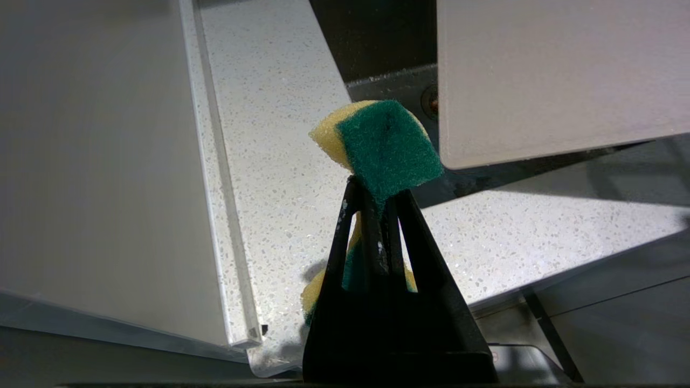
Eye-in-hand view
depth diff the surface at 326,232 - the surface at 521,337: -0.744 m.
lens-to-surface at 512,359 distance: 0.847 m.
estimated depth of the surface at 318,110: 0.399 m.
